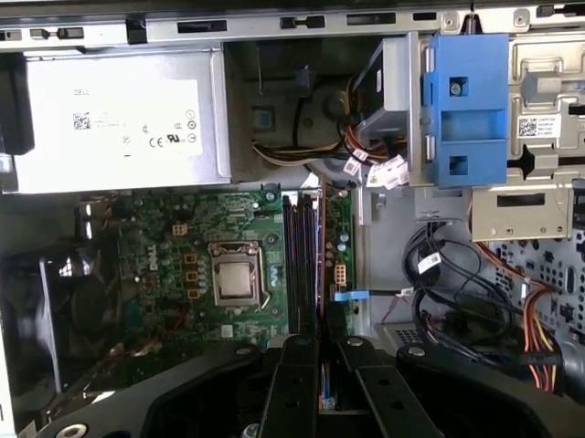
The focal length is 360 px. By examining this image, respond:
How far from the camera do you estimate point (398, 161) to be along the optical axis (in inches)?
9.41

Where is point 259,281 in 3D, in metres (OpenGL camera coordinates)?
(-0.034, -0.059, -0.366)

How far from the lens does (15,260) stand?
0.740ft

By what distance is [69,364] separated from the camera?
0.245 meters

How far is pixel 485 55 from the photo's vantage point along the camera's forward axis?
196mm

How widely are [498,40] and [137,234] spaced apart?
13.31 inches

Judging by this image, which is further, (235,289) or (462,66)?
(235,289)

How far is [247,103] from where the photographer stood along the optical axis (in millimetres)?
331

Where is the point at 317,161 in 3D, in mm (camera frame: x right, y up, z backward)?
(25, 62, -365)

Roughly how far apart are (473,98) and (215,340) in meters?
0.321

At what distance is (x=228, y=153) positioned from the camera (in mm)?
214

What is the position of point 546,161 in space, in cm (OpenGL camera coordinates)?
(14.7, 3.5, -20.7)

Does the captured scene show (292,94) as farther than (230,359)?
Yes

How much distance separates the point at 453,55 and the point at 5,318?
0.988 ft

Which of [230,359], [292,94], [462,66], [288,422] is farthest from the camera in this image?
[292,94]

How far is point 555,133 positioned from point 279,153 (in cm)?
21.7

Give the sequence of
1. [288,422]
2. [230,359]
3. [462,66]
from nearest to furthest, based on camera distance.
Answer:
1. [288,422]
2. [230,359]
3. [462,66]

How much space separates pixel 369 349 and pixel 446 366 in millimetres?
24

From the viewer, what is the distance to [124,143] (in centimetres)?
21.3

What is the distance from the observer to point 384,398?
0.083 metres

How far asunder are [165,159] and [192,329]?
22.4cm

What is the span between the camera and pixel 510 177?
213 mm

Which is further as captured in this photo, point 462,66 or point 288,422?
point 462,66
